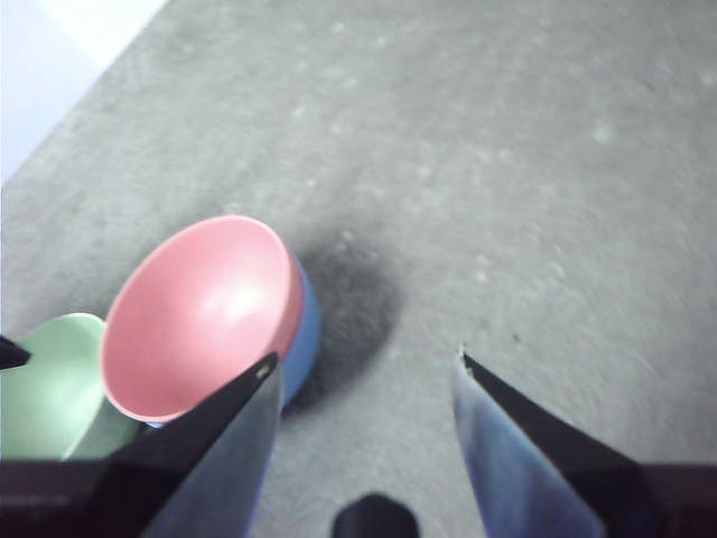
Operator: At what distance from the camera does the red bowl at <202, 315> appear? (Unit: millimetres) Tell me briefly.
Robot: Seen from the camera, the red bowl at <202, 315> lies at a depth of 394 millimeters.
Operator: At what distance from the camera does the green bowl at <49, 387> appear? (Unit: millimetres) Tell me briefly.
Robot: Seen from the camera, the green bowl at <49, 387> lies at a depth of 446 millimeters.
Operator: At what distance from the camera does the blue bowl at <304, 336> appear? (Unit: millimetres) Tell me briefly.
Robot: Seen from the camera, the blue bowl at <304, 336> lies at a depth of 317 millimeters.
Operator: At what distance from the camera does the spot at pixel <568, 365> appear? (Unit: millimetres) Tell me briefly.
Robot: Seen from the camera, the spot at pixel <568, 365> lies at a depth of 316 millimeters.
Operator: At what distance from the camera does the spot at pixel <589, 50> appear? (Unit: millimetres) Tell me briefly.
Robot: Seen from the camera, the spot at pixel <589, 50> lies at a depth of 447 millimeters.
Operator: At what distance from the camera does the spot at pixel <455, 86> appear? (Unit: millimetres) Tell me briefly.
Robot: Seen from the camera, the spot at pixel <455, 86> lies at a depth of 488 millimeters.
